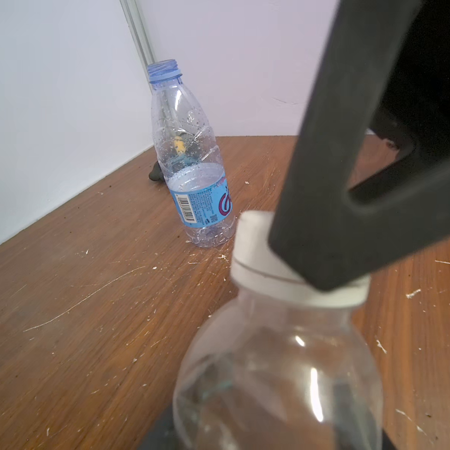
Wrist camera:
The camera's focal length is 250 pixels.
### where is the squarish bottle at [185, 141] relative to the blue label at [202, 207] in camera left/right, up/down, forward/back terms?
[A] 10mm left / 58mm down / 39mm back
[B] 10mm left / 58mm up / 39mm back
[B] 10mm left / 58mm up / 39mm back

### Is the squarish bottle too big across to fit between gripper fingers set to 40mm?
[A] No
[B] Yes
[B] Yes

